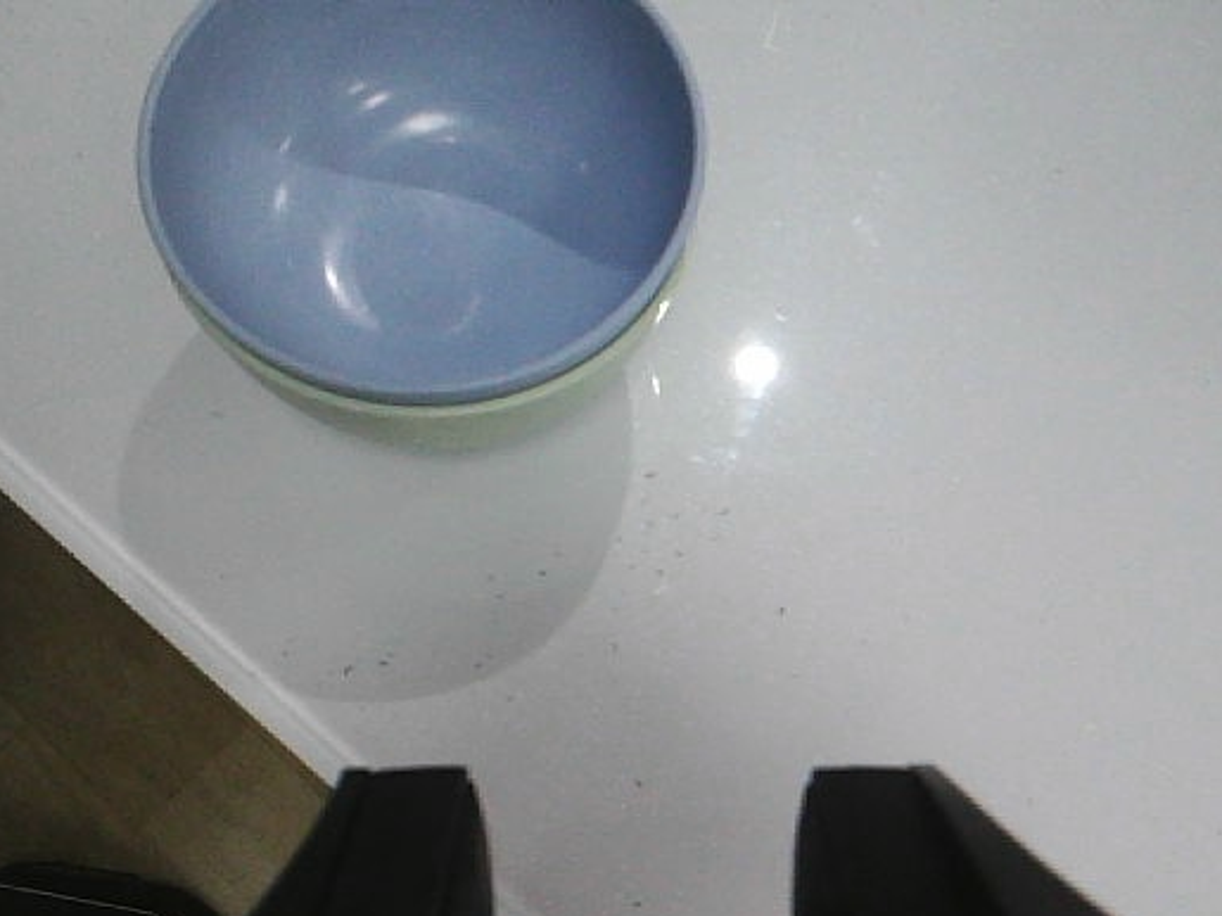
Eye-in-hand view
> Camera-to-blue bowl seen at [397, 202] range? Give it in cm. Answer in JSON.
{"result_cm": 33.6}
